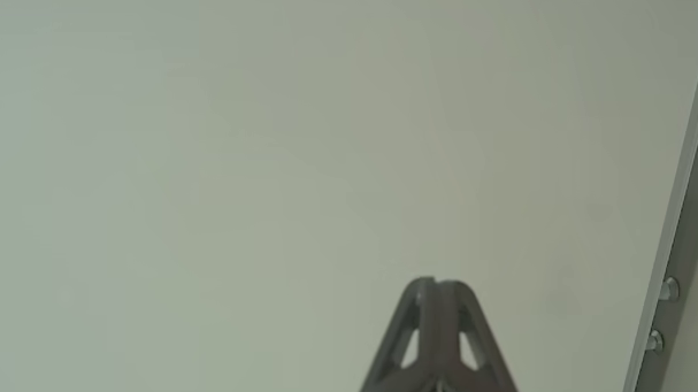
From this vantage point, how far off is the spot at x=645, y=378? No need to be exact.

94 centimeters

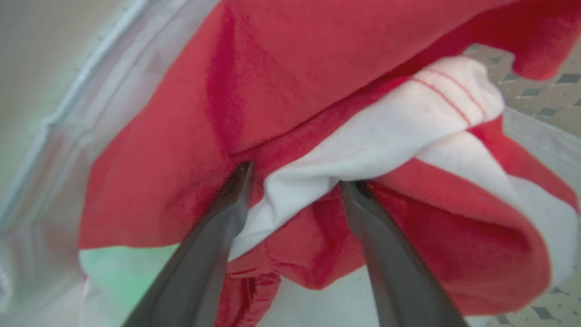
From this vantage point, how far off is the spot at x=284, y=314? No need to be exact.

14 centimeters

